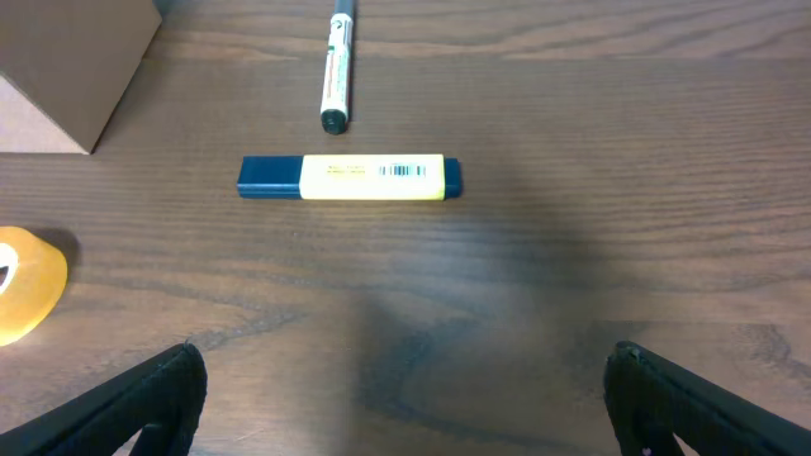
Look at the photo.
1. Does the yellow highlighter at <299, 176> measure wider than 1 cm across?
Yes
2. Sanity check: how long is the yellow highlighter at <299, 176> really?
Around 12 cm
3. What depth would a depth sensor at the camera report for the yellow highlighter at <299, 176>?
Around 21 cm
